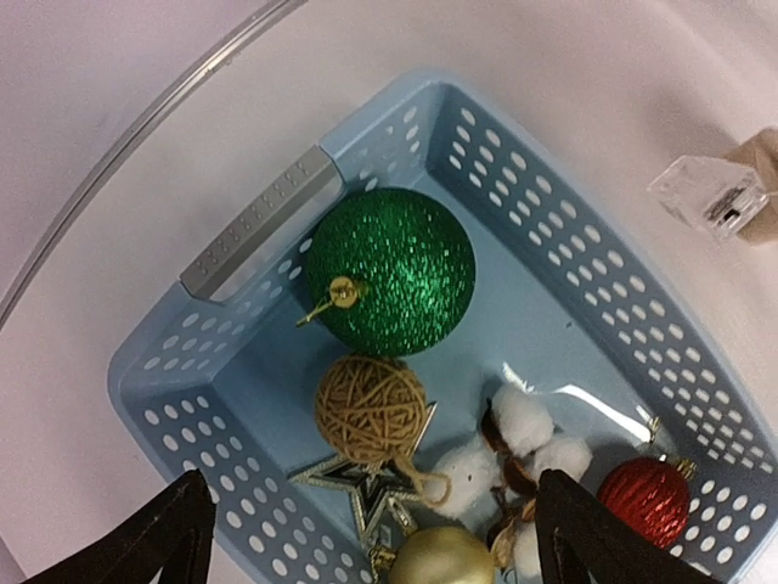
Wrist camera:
Would sliding the wicker ball seen at <371, 400> leftward in the image start closing the horizontal gap to the red ball seen at <647, 492>?
=> no
In this photo, which way should my eyes move to go from the gold ball seen at <439, 554> to the red ball seen at <647, 492>, left or right?
=> right
In a NumPy image array indexed as img[row, col] with row 0 at the top, is the row index of the wicker ball seen at <371, 400> smaller than that of the red ball seen at <647, 492>?
=> yes
